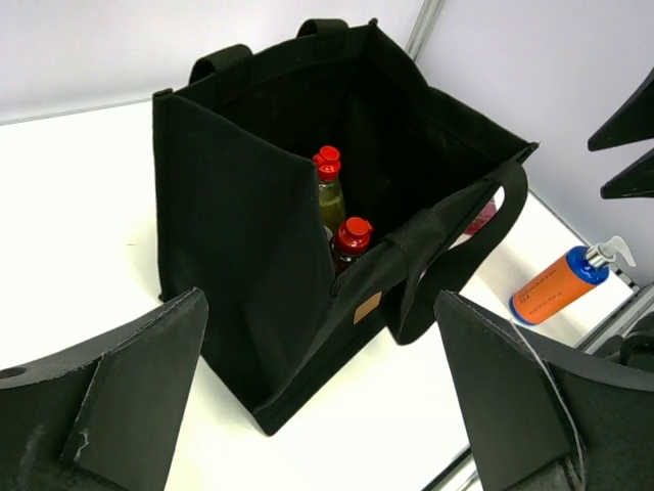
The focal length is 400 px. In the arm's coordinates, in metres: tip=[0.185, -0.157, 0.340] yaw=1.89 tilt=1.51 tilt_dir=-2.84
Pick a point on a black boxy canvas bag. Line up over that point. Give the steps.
Black boxy canvas bag: pixel (239, 133)
Where the gripper would land: (251, 453)
Error right in the picture ≈ -0.046 m
Error up in the picture ≈ 0.128 m
Picture right, in the arm's axes = (cos(yaw), sin(yaw)) = (cos(1.89), sin(1.89)) = (-0.314, 0.949)
Picture up, in the arm's axes = (-sin(yaw), cos(yaw)) = (-0.949, -0.314)
Move = error right · picture right + error up · picture up = -0.046 · (-0.314, 0.949) + 0.128 · (-0.949, -0.314) = (-0.107, -0.084) m
New position = tip + move = (0.185, -0.157) + (-0.107, -0.084) = (0.078, -0.241) m
Distance to move = √((-0.107)² + (-0.084)²) = 0.136 m
Already lined up (within 0.02 m)? 0.136 ≥ 0.02, so no
